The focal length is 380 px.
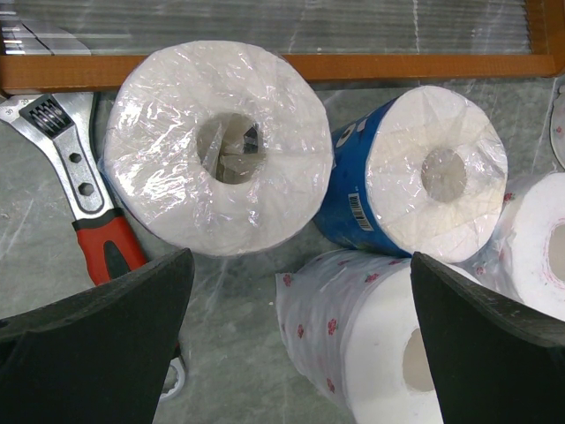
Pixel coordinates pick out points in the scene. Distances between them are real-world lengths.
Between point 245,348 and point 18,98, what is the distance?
0.725 ft

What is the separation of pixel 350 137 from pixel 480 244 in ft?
0.358

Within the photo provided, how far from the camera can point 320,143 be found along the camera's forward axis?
0.657ft

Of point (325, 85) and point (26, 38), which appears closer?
point (26, 38)

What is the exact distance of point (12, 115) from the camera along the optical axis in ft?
0.782

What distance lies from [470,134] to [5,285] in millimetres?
306

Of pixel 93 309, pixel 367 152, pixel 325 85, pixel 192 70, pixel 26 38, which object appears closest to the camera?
pixel 93 309

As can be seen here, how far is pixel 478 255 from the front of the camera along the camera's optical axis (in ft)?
0.813

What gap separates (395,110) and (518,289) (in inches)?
5.44

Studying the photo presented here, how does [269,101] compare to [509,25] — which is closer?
[269,101]

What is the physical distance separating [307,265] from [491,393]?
8.82 inches

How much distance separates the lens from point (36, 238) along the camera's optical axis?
10.03 inches

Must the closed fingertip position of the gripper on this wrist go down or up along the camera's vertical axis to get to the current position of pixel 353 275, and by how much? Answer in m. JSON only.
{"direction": "down", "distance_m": 0.020}

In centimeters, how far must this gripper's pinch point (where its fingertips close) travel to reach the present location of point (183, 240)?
5.9

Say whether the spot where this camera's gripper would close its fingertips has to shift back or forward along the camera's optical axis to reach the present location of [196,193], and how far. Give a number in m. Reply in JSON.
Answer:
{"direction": "forward", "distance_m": 0.031}

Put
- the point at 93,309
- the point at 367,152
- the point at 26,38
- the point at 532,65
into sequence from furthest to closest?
1. the point at 532,65
2. the point at 26,38
3. the point at 367,152
4. the point at 93,309

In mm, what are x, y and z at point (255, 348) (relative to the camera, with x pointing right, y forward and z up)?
(-20, 296, -105)

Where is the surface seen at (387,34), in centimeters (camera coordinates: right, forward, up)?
(9.4, 33.4, 16.0)

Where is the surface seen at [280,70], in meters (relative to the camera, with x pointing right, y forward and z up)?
(-0.001, 0.195, 0.072)

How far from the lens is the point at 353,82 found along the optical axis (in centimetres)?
32.4

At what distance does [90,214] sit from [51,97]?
7.5 cm

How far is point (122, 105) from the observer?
0.176 m

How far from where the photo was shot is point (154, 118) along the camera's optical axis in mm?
178

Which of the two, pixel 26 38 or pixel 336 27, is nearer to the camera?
pixel 26 38

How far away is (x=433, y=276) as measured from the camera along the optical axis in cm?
11.6

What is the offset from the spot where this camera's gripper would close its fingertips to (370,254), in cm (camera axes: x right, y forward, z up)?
(5.4, 11.1, -1.1)

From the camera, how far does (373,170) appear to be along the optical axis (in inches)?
8.41
